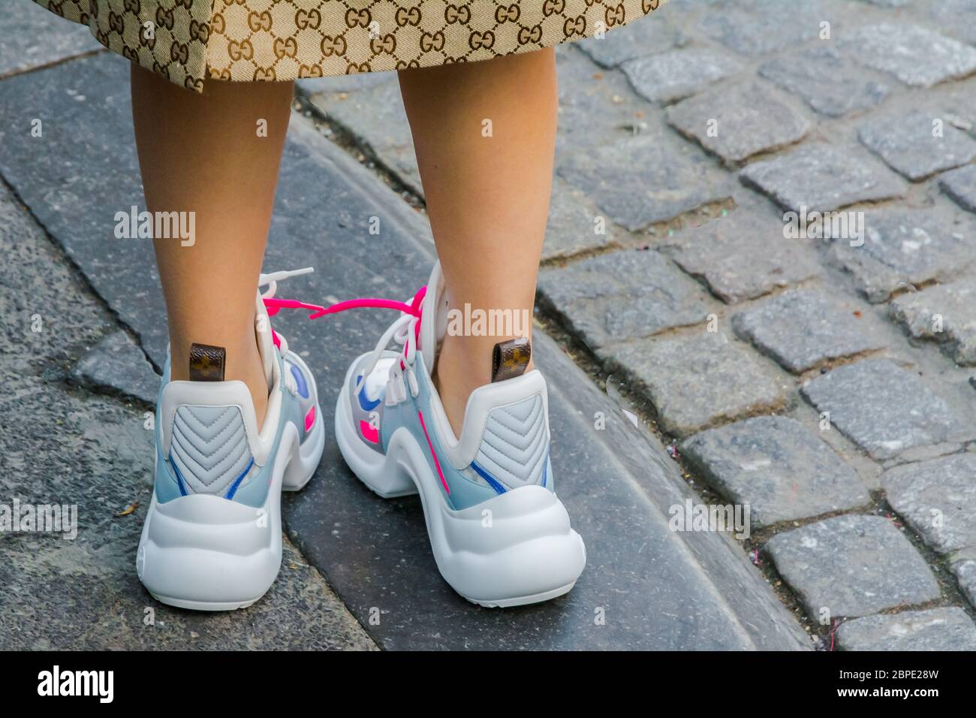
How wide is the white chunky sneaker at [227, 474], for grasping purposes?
Roughly 0.097 m
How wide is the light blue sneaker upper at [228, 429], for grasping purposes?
Roughly 0.104 m
